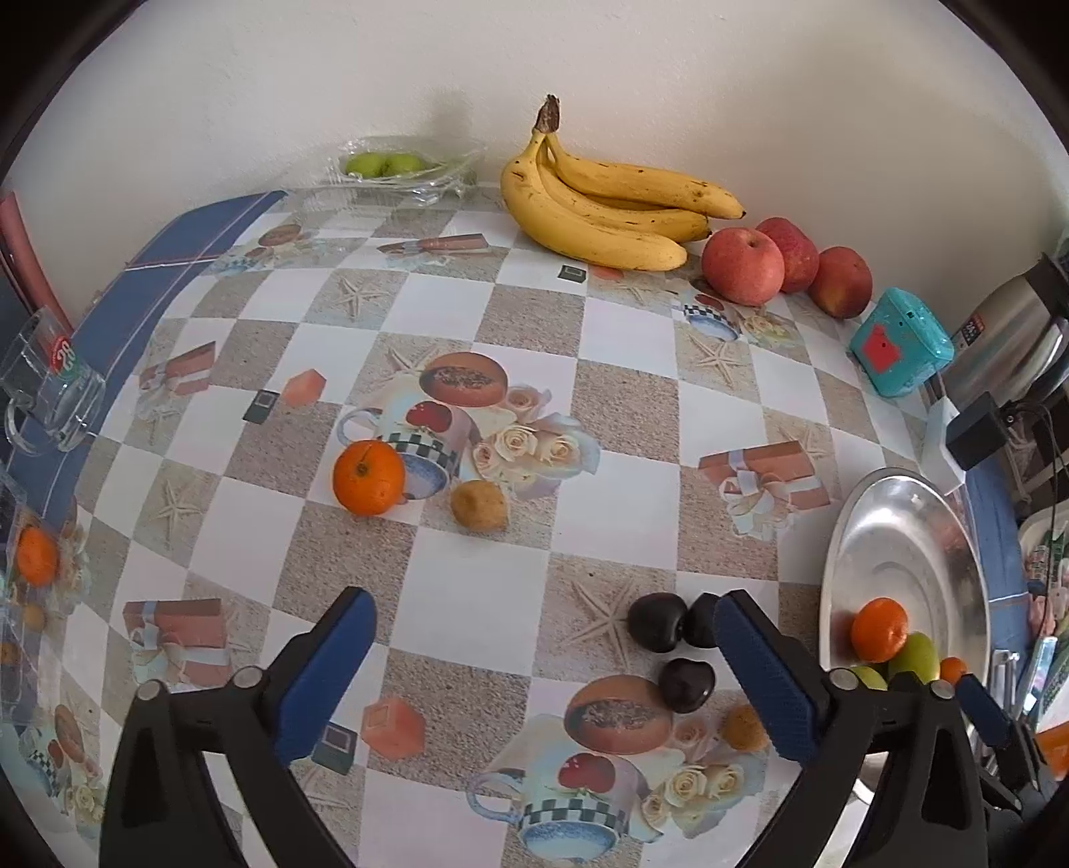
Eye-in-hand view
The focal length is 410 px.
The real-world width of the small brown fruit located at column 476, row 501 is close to 1.0 in.
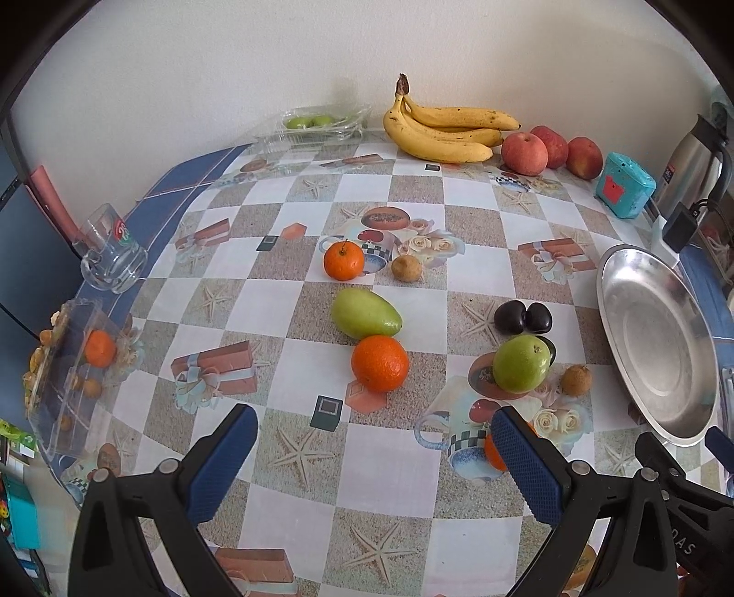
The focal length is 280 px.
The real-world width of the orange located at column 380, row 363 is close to 1.5 in.
